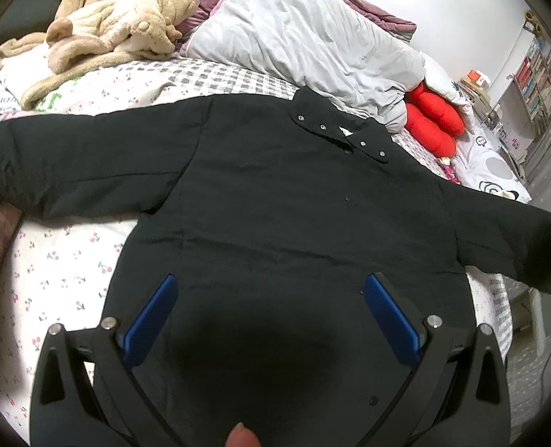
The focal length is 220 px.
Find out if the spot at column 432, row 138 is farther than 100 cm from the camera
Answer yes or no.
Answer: no
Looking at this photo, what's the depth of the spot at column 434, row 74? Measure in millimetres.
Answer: ~560 mm
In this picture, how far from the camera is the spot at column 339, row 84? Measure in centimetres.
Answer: ~52.7 cm
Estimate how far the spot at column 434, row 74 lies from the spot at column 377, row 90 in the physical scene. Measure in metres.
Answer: ~0.343 m
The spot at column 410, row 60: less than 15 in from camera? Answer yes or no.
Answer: no
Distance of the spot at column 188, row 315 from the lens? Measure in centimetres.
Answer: ~18.6 cm
